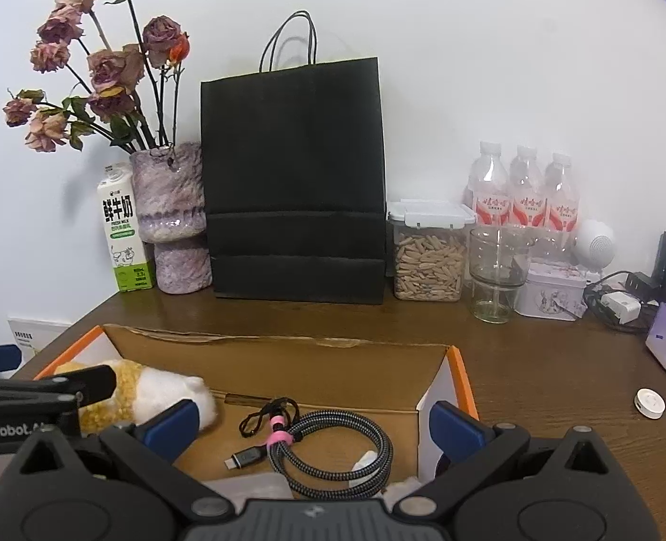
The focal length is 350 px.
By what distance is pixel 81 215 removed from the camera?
66.3 centimetres

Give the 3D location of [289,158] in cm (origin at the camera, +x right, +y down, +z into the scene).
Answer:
(-5.6, -14.9, 45.0)

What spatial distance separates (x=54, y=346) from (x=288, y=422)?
40.3 centimetres

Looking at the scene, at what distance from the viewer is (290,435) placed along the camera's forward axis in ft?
0.79

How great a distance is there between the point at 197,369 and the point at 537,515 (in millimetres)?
306

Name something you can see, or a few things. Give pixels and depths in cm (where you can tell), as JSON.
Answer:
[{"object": "coiled braided cable", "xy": [338, 447]}, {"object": "box", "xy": [276, 355], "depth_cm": 27.8}, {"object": "plush", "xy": [158, 394], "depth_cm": 23.8}]

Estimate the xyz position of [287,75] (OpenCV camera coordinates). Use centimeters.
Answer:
(-5.6, -26.1, 41.5)

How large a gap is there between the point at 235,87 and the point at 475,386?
472 millimetres

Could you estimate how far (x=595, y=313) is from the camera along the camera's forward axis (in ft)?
1.42

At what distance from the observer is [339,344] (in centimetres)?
26.6

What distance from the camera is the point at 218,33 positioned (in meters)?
0.49

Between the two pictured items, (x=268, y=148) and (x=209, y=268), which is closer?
(x=268, y=148)

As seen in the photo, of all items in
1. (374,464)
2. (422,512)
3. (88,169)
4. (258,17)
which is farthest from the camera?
(88,169)

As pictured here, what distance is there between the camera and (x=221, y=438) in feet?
0.84

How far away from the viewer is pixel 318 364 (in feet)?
0.90

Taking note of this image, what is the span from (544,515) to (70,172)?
912 millimetres

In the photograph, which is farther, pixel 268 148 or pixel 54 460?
pixel 268 148

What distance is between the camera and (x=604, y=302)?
0.44 m
